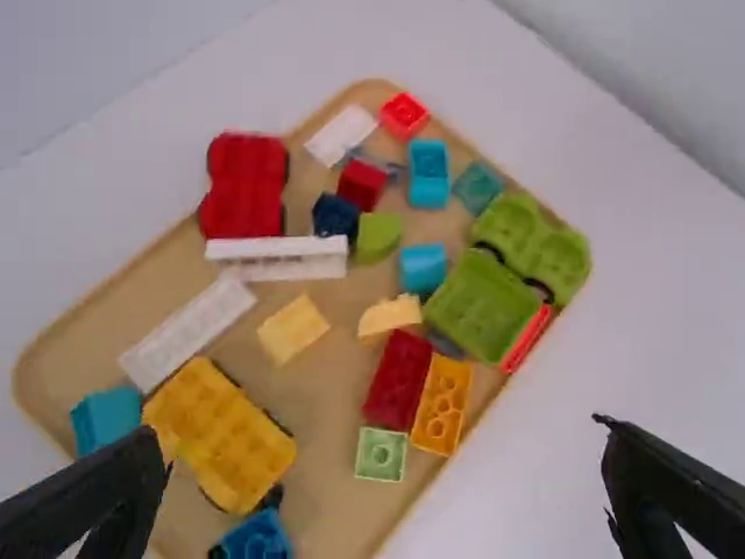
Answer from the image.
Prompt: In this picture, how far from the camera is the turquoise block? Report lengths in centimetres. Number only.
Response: 28.2

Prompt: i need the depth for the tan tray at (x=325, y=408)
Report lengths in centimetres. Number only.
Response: 32.4

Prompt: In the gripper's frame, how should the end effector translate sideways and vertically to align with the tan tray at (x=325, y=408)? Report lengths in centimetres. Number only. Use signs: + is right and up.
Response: (-4.1, -14.9)

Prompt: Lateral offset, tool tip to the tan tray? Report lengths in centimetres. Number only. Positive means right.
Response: -4.1

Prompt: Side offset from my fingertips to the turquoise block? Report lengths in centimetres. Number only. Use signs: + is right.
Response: -17.4

